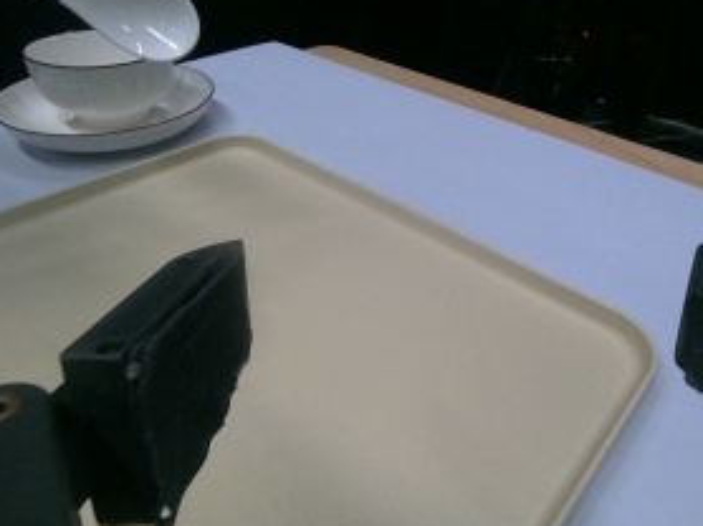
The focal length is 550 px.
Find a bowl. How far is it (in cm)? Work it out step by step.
Position in the image: (107, 87)
Edges: (22, 51), (154, 104)
Size in the image = √((154 − 22)² + (104 − 51)²) = 142 px
Real size ≈ 11.3 cm
Depth = focal length × real size ÷ size in the image = 550 × 11.3 ÷ 142 = 43.8 cm
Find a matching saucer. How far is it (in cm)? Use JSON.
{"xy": [39, 125], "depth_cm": 45.9}
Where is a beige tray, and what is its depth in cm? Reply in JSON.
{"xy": [443, 378], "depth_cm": 27.9}
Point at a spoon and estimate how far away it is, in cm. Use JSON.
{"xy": [127, 3], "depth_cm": 29.2}
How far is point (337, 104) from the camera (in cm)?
56.6
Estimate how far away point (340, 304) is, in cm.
31.9
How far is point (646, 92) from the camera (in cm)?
190.3
